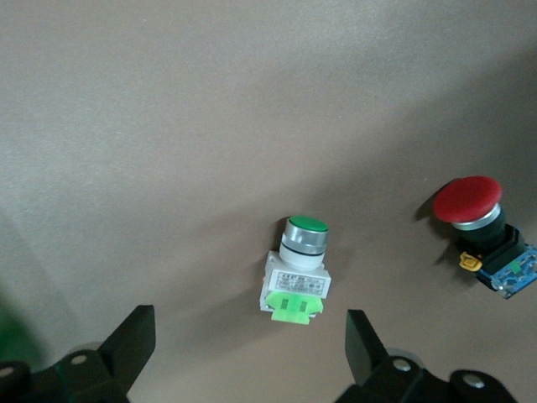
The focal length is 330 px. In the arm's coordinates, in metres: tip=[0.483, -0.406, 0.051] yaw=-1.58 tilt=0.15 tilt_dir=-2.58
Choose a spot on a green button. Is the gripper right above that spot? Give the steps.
Green button: pixel (306, 222)
Spot straight below the gripper: (248, 278)
Error right in the picture ≈ 0.037 m
Error up in the picture ≈ 0.042 m
Picture right, in the arm's axes = (cos(yaw), sin(yaw)) = (cos(-1.58), sin(-1.58)) = (-0.009, -1.000)
Picture up, in the arm's axes = (-sin(yaw), cos(yaw)) = (1.000, -0.009)
Move = error right × picture right + error up × picture up = 0.037 × (-0.009, -1.000) + 0.042 × (1.000, -0.009) = (0.042, -0.037) m
Goal = tip + move = (0.483, -0.406) + (0.042, -0.037) = (0.525, -0.443) m
Distance to move = √(0.042² + (-0.037)²) = 0.056 m
Lined up (within 0.02 m)? 0.056 ≥ 0.02, so no
